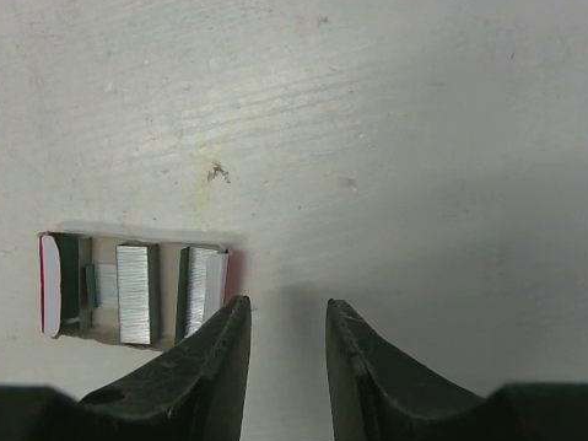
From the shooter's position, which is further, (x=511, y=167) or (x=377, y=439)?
(x=511, y=167)

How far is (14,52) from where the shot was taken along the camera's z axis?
0.575ft

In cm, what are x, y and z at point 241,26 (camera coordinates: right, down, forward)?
(-1.7, -6.3, 16.2)

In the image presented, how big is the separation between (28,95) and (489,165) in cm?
16.2

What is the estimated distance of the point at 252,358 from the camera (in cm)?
17.4

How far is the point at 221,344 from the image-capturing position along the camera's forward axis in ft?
0.33

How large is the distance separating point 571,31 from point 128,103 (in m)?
0.14

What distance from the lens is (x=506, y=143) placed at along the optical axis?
0.15m

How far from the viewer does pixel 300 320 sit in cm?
17.0

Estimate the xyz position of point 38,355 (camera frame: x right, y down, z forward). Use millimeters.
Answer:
(-101, 54, 188)

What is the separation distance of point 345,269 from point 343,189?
27mm

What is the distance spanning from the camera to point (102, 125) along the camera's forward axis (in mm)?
173

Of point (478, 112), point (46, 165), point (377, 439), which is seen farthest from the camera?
point (46, 165)

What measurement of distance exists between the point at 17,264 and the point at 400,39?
0.529 feet

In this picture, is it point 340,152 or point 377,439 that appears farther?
point 340,152

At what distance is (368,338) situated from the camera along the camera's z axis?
10.5cm

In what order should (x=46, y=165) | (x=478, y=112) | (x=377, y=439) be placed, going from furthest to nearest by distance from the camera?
1. (x=46, y=165)
2. (x=478, y=112)
3. (x=377, y=439)

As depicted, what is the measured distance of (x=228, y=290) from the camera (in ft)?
0.57

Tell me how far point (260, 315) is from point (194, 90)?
3.19 inches

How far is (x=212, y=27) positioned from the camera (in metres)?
0.16

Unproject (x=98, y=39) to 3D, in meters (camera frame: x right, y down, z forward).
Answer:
(-0.067, -0.062, 0.170)

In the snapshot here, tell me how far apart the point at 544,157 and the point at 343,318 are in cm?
8.6

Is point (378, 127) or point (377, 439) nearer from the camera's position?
point (377, 439)
